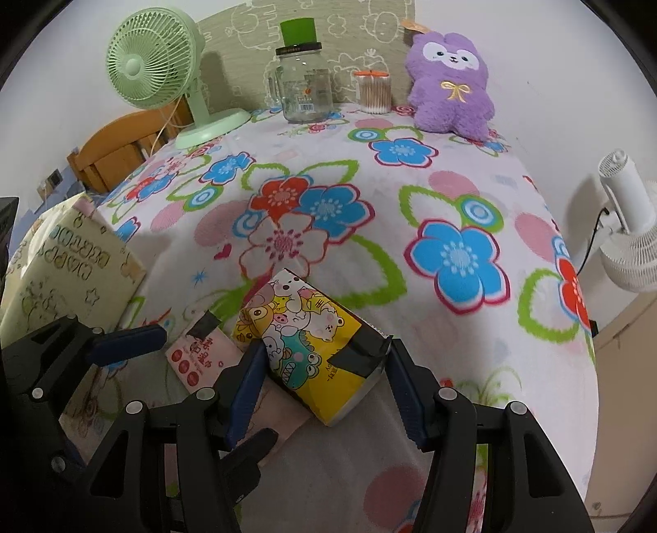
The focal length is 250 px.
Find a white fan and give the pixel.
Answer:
[628, 230]

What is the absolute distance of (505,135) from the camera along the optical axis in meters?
0.36

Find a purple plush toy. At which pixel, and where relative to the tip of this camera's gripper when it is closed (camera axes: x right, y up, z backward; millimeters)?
[450,82], offset (173, 316, -112)

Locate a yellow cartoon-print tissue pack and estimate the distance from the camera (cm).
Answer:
[306, 340], 10.9 cm

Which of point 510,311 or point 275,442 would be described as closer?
point 275,442

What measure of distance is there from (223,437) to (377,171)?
249 millimetres

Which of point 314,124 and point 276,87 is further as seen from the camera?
point 276,87

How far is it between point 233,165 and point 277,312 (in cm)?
25.0

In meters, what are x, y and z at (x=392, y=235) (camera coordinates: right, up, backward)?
(0.048, 0.033, -0.179)

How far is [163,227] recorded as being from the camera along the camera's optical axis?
0.23 metres

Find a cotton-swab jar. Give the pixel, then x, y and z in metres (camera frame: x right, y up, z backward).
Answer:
(374, 92), at (0.080, 0.314, -0.331)

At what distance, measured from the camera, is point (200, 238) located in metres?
0.20

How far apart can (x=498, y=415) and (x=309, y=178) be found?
0.24 m

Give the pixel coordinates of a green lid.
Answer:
(298,32)

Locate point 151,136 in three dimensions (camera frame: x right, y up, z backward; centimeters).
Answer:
(-52.9, 43.8, -53.5)

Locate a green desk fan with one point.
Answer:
(152, 70)

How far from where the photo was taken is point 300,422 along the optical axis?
0.11m

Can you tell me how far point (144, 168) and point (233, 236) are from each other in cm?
39.2

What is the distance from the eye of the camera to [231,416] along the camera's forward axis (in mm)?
68

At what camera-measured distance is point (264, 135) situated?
13.52 inches

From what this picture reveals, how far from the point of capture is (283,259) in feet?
0.58

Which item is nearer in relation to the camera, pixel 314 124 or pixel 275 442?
pixel 275 442

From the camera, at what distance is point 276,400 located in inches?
4.57
